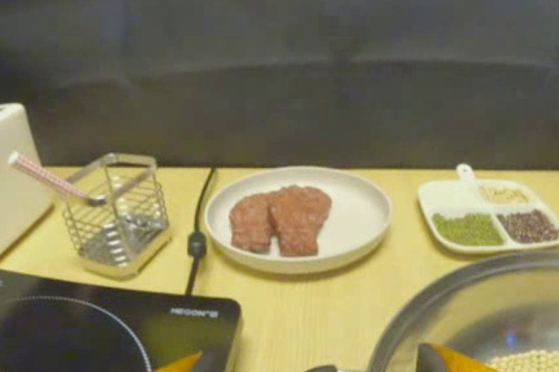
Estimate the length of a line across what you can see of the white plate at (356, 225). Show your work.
Real size ~ 21.7 cm
Edge pixels: (204, 219), (390, 219)
Apparent size = 390 - 204 = 186 px
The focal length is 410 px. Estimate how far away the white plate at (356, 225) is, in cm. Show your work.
Distance from the camera = focal length * real size / apparent size = 410 * 21.7 / 186 = 47.8 cm
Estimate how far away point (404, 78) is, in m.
0.560
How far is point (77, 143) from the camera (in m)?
0.643
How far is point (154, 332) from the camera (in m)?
0.261
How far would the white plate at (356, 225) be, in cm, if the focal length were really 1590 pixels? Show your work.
Distance from the camera = focal length * real size / apparent size = 1590 * 21.7 / 186 = 185.5 cm
